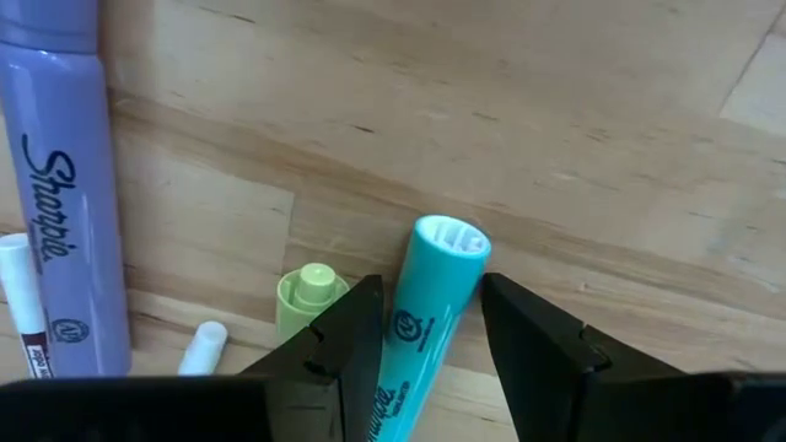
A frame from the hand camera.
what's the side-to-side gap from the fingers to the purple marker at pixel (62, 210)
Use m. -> Left by 0.086 m.
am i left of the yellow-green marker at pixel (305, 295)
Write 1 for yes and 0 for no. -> 0
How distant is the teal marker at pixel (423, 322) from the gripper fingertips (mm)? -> About 11 mm.
